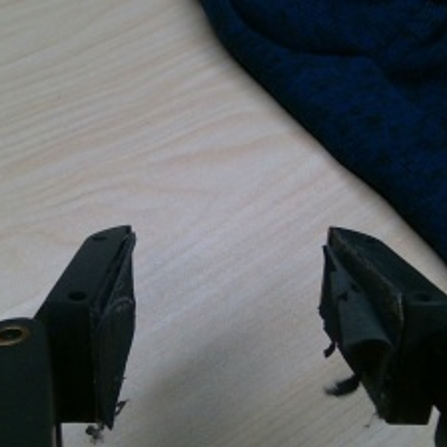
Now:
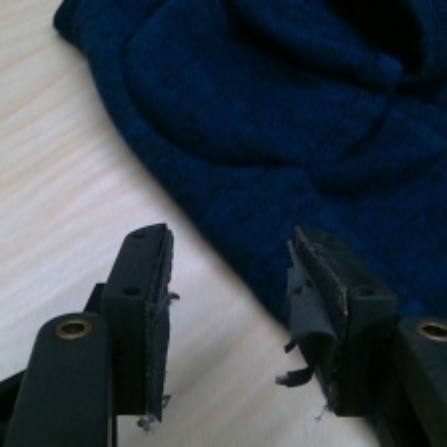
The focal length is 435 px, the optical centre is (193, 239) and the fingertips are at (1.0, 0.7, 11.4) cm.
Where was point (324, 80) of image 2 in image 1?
out of view
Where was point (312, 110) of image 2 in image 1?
[383, 15]
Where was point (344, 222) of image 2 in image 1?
[406, 98]
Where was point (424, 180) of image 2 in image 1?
out of view
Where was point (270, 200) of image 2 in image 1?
[344, 78]
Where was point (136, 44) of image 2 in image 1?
out of view
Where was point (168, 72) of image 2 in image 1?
out of view
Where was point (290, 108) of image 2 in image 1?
[364, 11]
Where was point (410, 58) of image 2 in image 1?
out of view
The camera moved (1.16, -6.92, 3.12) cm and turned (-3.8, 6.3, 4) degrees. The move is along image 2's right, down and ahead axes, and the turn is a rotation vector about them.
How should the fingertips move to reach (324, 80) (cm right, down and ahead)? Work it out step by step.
Same point in image 1: out of view, so can't triangulate
Estimated depth ≈ 16.4 cm
Right of the camera = (x − centre x) × depth / focal length = (324 − 193) × 16.4 / 435 = 4.9 cm
Down from the camera = (y − centre y) × depth / focal length = (80 − 239) × 16.4 / 435 = -6.0 cm
Offset = (right, down, depth) − fingertips = (4.9, -6.0, 16.4) − (1.0, 0.7, 11.4) = (3.9, -6.7, 5.0) cm
Between the fingers? no
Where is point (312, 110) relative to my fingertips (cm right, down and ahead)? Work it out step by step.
Same point in image 1: (383, 15)
Lens distortion: small
With the camera's turn undone = (383, 15) rotated by (3.8, -6.3, -4) degrees = (318, -24)
Parallax in y = -24 − 110 = -134 px
Pixels from centre = -24 − 239 = -263 px
Depth = (focal length × move down − pixels from centre × move ahead) / parallax = (435 × (-6.92) − (-263) × 3.12) / (-134) = (-3010.2 − (-820.56)) / (-134) = -2189.64 / (-134) = 16.3 cm
Right of the camera = (x − centre x) × depth / focal length = (312 − 193) × 16.3 / 435 = 4.5 cm
Down from the camera = (y − centre y) × depth / focal length = (110 − 239) × 16.3 / 435 = -4.8 cm
Offset = (right, down, depth) − fingertips = (4.5, -4.8, 16.3) − (1.0, 0.7, 11.4) = (3.5, -5.5, 4.9) cm
Between the fingers? no
